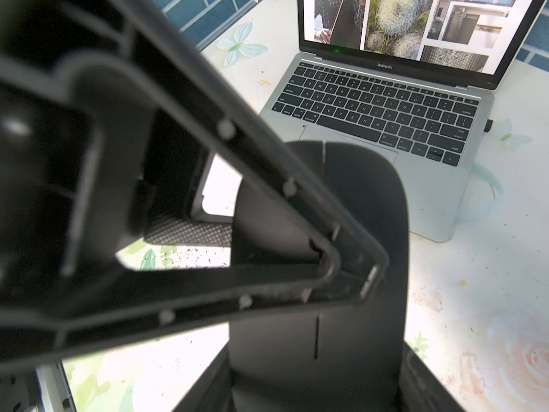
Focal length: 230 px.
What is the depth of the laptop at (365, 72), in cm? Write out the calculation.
True size ≈ 32.0 cm
Edges: (299, 46), (487, 120)
Size in pixels = √((487 − 299)² + (120 − 46)²) = 202 px
Depth = focal length × true size / size in pixels = 230 × 32.0 / 202 = 36.4 cm
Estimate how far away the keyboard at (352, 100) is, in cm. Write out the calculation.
True size ≈ 28.1 cm
Edges: (288, 81), (468, 134)
Size in pixels = √((468 − 288)² + (134 − 81)²) = 188 px
Depth = focal length × true size / size in pixels = 230 × 28.1 / 188 = 34.4 cm
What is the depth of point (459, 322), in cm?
23.3
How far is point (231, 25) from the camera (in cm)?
50.2
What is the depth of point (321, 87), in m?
0.376
